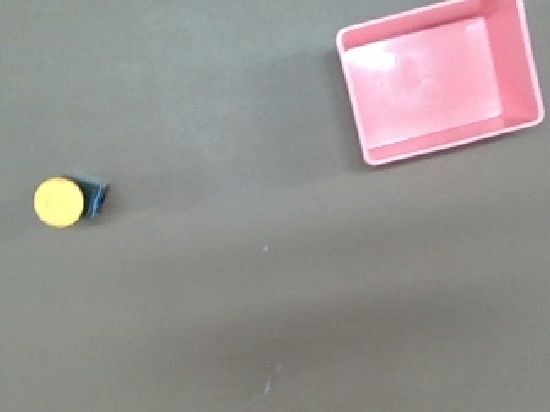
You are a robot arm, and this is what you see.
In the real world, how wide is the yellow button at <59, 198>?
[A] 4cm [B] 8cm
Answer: A
